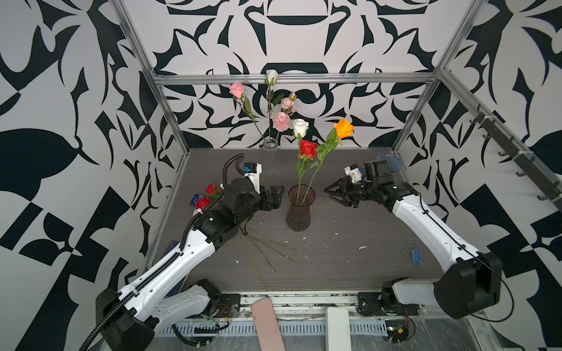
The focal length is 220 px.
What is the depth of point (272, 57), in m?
0.907
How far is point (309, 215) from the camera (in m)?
0.946
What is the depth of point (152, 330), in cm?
43.7
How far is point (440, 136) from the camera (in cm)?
94.0
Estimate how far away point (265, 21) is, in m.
0.800
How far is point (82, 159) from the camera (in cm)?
62.6
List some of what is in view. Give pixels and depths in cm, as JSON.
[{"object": "dark red glass vase", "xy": [298, 218], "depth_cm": 94.6}, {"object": "white rose", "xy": [271, 75], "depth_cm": 89.5}, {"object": "clear glass vase", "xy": [271, 164], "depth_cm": 106.2}, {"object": "pink rose single stem", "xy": [236, 89], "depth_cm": 85.2}, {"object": "aluminium frame rail", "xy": [161, 79], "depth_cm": 95.3}, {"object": "pink flat paddle", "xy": [269, 332], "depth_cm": 68.3}]
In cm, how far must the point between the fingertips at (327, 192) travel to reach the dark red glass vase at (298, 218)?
21.1
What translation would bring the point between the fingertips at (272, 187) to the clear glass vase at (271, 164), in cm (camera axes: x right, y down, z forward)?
-1.9, -8.6, 32.1
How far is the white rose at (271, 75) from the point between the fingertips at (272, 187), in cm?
46.7
